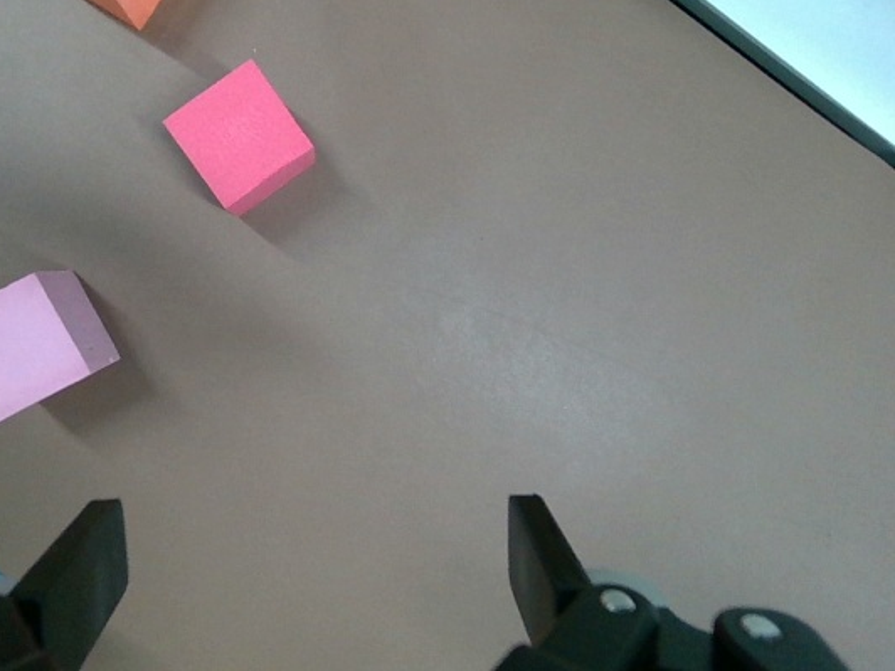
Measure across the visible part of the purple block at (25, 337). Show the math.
Physical size ≈ 6.1 cm
Edge pixels: (1, 290), (54, 392)
Size in the image = √((54 − 1)² + (392 − 290)²) = 115 px
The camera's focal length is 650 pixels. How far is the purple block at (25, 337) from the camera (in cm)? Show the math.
Distance = focal length × physical size ÷ size in the image = 650 × 6.1 ÷ 115 = 34.5 cm
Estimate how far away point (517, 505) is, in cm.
14.2
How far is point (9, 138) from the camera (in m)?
0.404
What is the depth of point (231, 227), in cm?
41.4
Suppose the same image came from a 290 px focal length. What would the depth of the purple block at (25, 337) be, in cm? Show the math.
Distance = focal length × physical size ÷ size in the image = 290 × 6.1 ÷ 115 = 15.4 cm
